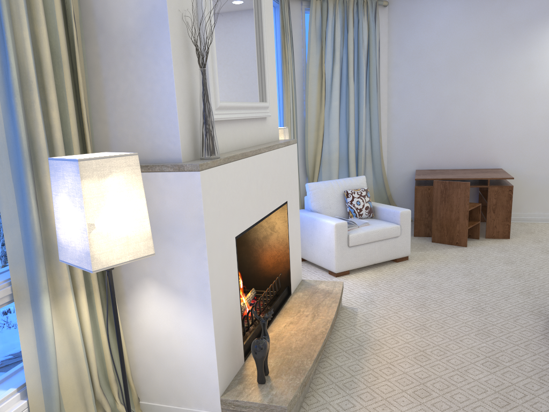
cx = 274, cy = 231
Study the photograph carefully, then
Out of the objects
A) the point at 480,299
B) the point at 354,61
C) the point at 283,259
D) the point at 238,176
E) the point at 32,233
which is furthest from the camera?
the point at 354,61

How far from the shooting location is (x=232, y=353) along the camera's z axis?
2081mm

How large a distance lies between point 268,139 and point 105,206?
1632 millimetres

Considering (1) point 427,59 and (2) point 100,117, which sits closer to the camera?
(2) point 100,117

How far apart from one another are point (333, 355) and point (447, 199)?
2.48 metres

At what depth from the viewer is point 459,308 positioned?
10.2 feet

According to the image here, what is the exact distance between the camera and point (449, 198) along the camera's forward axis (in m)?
4.45

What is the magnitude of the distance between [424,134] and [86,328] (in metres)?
4.56

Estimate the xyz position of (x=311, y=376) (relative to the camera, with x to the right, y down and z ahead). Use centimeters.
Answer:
(17, 66, 217)

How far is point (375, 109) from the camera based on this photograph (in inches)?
203

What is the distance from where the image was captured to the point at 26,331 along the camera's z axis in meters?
1.57

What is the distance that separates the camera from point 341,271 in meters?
3.81

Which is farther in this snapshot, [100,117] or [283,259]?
[283,259]

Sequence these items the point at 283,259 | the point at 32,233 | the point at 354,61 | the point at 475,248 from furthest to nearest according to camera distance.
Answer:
the point at 354,61 > the point at 475,248 > the point at 283,259 > the point at 32,233

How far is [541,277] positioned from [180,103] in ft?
10.1

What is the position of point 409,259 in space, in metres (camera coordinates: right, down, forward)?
(1.19, 0.24, 4.17)

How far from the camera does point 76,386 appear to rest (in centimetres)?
172

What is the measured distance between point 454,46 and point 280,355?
4.21m

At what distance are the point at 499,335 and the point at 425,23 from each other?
3673mm

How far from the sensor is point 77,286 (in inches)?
66.3

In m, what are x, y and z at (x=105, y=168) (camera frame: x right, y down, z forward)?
(-0.48, -0.18, 1.34)

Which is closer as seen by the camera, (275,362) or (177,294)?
(177,294)

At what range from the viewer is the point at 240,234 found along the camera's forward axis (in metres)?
2.15
